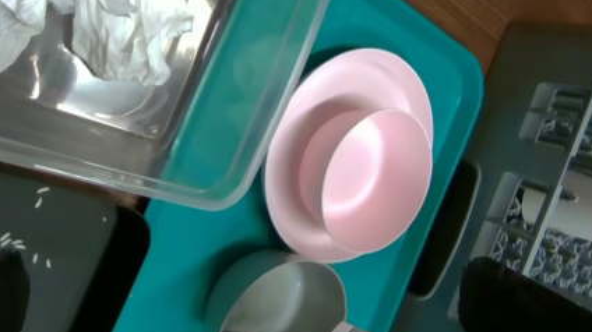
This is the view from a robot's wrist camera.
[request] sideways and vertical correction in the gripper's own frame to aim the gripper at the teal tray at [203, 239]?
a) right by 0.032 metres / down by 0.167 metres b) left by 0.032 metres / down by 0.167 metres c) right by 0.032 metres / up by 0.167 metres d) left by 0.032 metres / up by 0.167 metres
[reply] b) left by 0.032 metres / down by 0.167 metres
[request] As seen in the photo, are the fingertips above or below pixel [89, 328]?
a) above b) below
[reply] a) above
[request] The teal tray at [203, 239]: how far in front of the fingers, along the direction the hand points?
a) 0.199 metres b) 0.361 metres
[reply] a) 0.199 metres
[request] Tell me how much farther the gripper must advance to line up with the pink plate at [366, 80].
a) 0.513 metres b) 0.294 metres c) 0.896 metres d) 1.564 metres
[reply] b) 0.294 metres
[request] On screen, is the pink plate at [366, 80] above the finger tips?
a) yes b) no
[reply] a) yes
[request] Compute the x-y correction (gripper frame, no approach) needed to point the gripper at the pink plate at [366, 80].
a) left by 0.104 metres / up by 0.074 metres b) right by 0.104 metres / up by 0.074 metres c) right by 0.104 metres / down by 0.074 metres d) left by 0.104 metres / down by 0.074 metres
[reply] c) right by 0.104 metres / down by 0.074 metres
